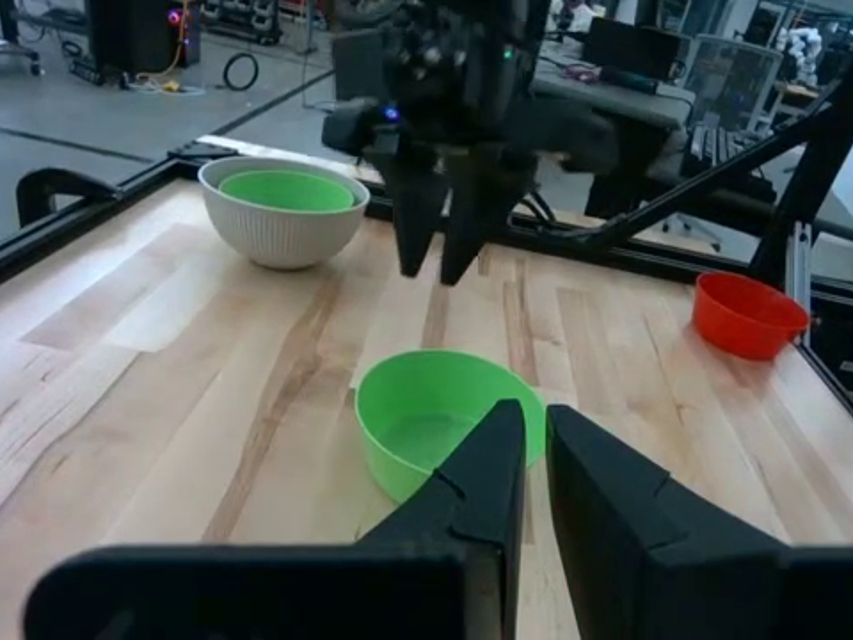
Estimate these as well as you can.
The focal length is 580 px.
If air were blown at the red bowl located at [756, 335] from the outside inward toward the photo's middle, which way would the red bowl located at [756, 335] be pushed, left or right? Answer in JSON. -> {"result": "left"}
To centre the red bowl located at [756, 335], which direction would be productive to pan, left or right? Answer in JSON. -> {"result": "right"}
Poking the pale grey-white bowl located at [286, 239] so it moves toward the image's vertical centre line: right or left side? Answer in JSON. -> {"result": "left"}
